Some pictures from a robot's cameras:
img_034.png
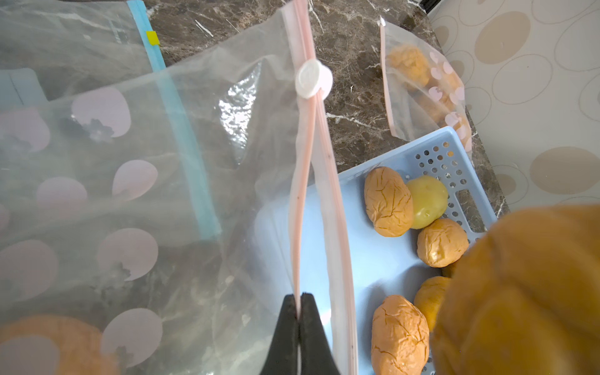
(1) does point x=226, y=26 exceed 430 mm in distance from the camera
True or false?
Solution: False.
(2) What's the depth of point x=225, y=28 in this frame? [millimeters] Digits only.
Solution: 280
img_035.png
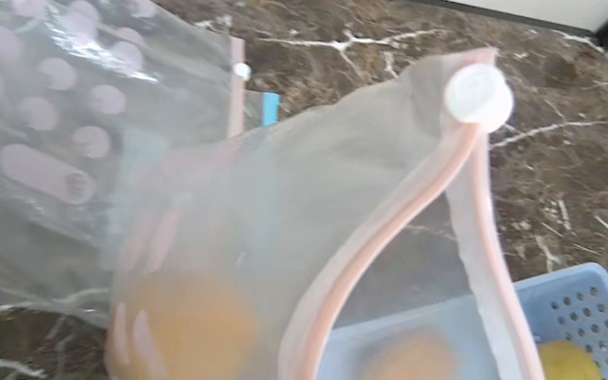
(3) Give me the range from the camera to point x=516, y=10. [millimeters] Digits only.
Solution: 804
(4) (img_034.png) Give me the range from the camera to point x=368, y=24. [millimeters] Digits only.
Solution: 450
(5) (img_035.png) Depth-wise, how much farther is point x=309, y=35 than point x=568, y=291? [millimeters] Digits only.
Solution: 89
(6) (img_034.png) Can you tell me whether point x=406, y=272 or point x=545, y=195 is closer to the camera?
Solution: point x=406, y=272
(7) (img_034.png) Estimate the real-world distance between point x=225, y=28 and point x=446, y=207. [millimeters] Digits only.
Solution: 396
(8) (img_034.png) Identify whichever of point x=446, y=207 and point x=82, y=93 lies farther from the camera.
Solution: point x=446, y=207
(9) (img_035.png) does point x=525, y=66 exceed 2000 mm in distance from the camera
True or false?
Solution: False.
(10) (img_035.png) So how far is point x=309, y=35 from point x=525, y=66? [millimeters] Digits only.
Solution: 340
